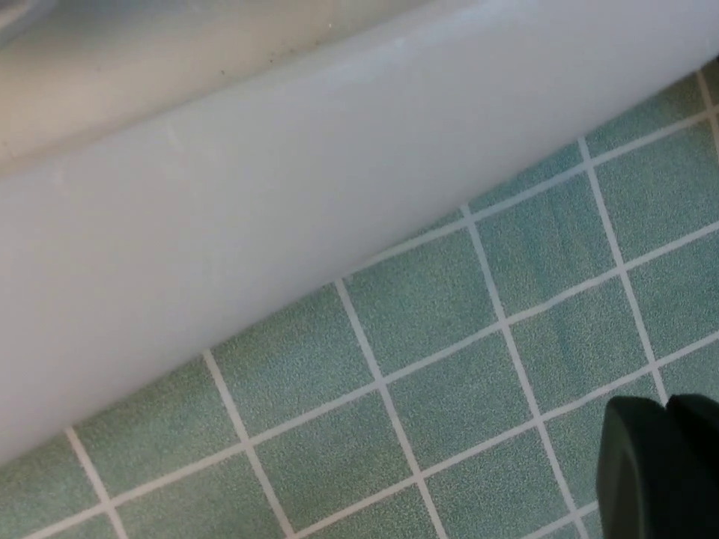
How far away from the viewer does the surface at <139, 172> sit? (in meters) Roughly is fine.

I'd estimate 0.08 m.

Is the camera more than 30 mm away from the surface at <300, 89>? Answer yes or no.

yes

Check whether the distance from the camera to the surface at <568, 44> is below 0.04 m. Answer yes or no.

no

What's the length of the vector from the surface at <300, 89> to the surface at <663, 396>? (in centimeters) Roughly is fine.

My estimate is 22 cm.

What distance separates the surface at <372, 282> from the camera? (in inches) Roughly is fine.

About 9 in from the camera.

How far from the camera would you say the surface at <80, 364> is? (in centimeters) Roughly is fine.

The depth is 8 cm.

